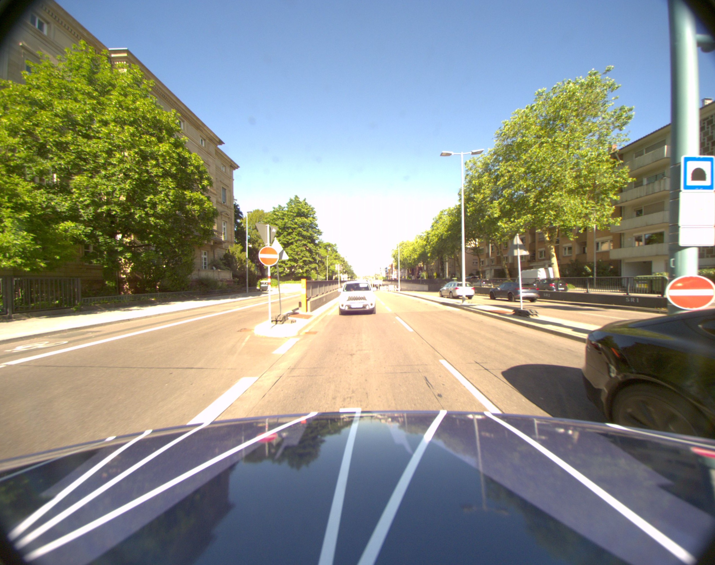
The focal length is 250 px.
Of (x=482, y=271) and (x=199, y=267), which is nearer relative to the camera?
(x=199, y=267)

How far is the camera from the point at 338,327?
946 centimetres

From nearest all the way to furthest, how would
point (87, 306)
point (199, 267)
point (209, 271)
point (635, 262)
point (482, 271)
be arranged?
point (87, 306) → point (209, 271) → point (199, 267) → point (635, 262) → point (482, 271)

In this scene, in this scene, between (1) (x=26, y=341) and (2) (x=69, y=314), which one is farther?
(2) (x=69, y=314)

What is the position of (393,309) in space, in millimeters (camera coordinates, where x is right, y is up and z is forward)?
(1916, -1358, 13999)

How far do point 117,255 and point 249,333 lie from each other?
377 inches

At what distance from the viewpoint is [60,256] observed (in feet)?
32.0

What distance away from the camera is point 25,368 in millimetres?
4959

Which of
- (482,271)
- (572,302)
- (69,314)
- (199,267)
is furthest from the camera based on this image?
(482,271)

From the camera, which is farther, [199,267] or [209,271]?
[199,267]

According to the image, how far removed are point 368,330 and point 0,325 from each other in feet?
41.0

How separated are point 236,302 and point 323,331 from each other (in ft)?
38.2

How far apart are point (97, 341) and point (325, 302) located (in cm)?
1129

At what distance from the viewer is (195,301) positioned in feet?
56.8

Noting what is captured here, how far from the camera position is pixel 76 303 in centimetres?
1088

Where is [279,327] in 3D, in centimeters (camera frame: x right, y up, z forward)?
(-268, -141, 845)

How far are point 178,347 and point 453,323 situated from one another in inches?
335

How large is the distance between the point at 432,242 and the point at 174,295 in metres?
47.7

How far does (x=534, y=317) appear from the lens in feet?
28.2

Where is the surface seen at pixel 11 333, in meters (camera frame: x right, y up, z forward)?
(-10.29, -1.43, 7.44)

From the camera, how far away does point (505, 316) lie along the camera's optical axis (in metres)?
9.27

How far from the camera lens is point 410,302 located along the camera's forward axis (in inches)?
702

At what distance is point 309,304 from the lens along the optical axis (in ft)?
39.8
